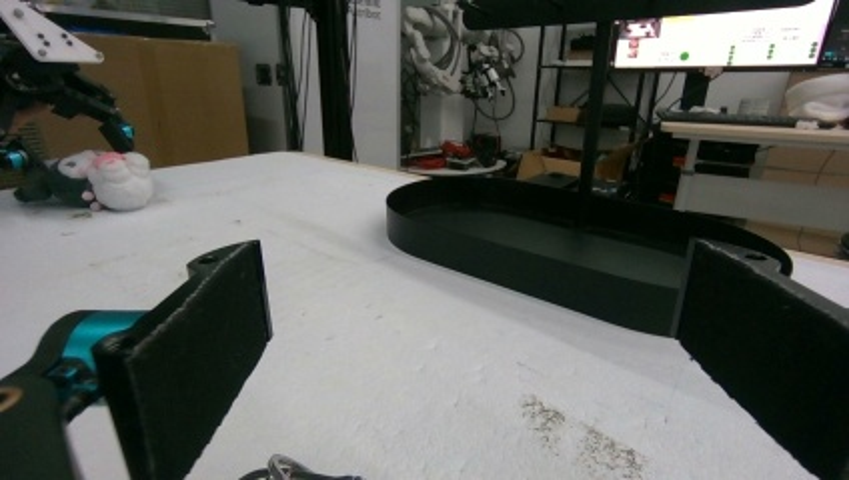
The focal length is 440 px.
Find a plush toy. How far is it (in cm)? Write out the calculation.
Location: (99, 181)
Edges: (82, 204), (85, 150)
Size in the image = √((85 − 82)² + (204 − 150)²) = 54 px
Actual size ≈ 5.5 cm
Distance from the camera = focal length × actual size ÷ size in the image = 440 × 5.5 ÷ 54 = 44.8 cm
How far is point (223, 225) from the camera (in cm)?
40.2
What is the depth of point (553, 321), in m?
0.253
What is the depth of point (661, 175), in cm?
256.7
